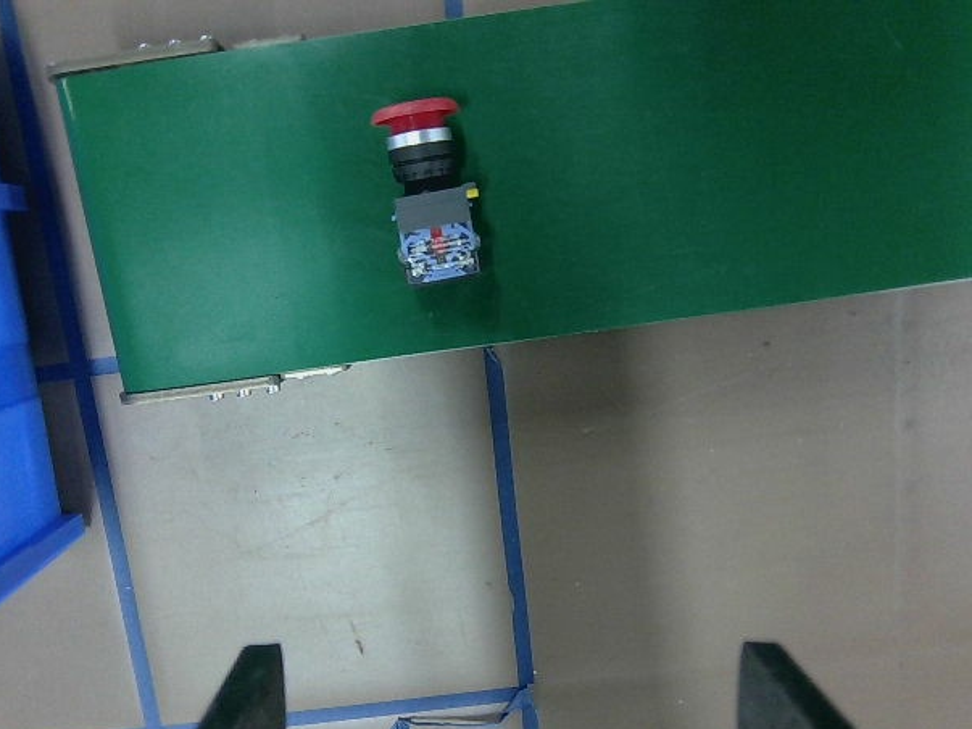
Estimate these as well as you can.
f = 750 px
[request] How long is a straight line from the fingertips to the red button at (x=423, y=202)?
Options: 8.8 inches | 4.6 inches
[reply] 8.8 inches
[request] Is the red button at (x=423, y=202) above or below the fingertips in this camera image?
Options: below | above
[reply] above
